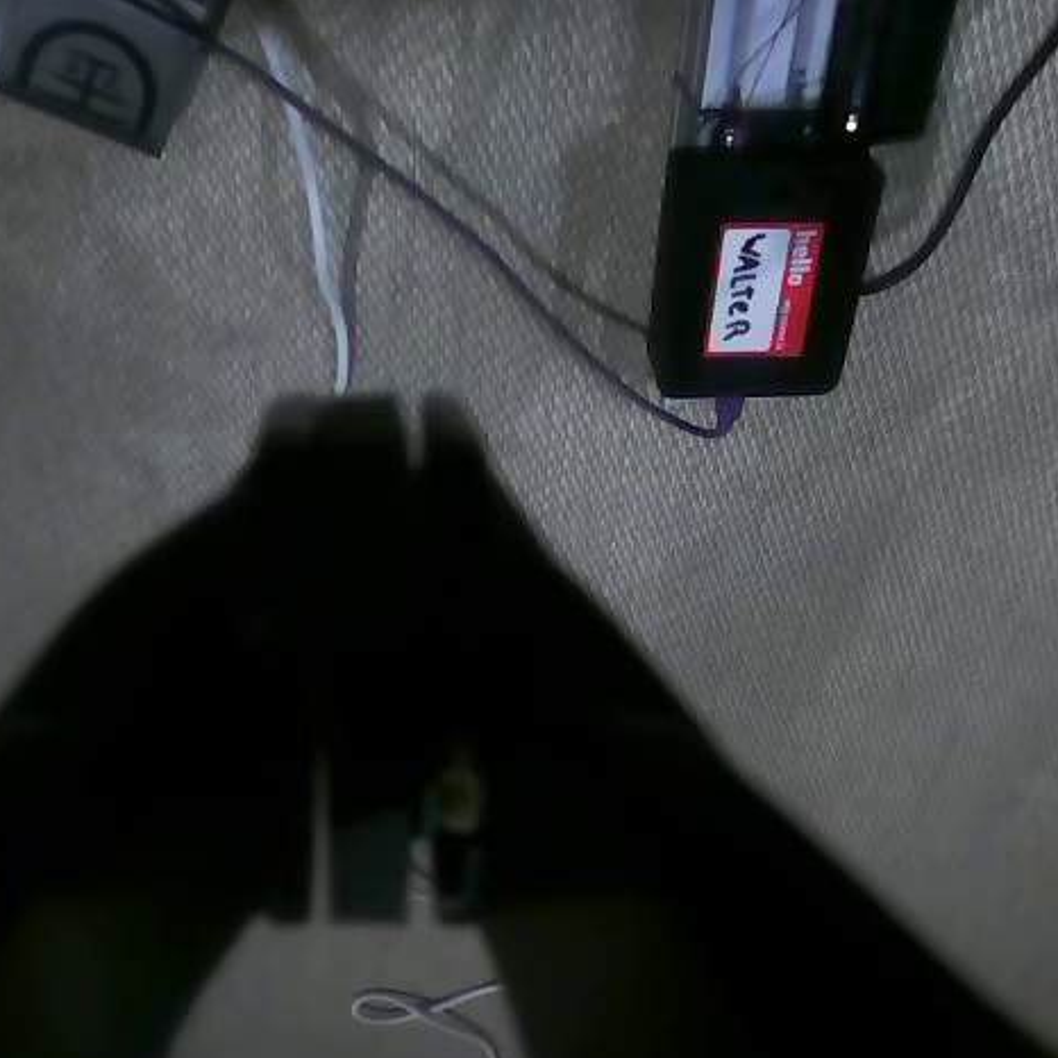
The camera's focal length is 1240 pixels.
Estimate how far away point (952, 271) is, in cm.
68.6
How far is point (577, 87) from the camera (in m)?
0.643
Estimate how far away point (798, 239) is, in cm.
62.5
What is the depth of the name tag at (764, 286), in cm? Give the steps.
True size ≈ 6.8 cm
Endpoints: (754, 356), (773, 224)
Apparent size = √((773 − 754)² + (356 − 224)²) = 133 px
Distance = focal length × true size ÷ apparent size = 1240 × 6.8 ÷ 133 = 63.4 cm
